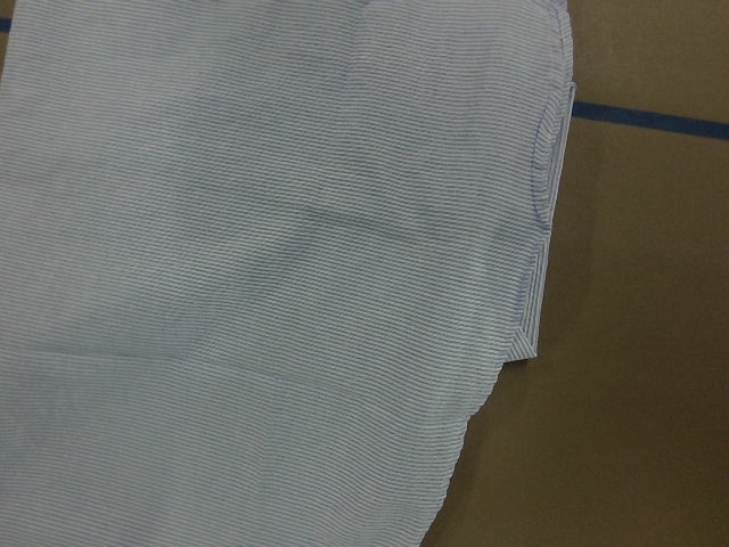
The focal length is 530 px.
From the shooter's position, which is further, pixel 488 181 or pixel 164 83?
pixel 164 83

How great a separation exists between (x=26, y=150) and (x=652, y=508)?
44.8 cm

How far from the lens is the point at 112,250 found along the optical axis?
12.75 inches

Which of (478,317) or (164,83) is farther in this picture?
(164,83)

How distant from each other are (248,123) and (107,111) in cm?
9.2

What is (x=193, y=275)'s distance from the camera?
315mm

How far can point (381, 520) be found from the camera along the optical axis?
0.31 meters

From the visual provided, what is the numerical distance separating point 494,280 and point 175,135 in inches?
8.40

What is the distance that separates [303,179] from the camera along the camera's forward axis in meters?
0.31

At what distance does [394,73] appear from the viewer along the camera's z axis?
316mm

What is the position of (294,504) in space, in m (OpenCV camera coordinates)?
(-0.043, 0.140, 0.317)

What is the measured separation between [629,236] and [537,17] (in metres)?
0.14

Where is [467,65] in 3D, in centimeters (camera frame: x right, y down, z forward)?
(6.0, -12.3, 31.3)

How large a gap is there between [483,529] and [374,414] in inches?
3.82

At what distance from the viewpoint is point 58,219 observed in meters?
0.33

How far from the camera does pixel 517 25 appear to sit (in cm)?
31.8

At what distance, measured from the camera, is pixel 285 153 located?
1.032ft

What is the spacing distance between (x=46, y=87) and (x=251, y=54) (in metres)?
0.14

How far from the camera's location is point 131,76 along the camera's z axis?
0.33m

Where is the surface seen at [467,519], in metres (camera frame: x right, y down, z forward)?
(0.061, 0.149, 0.318)
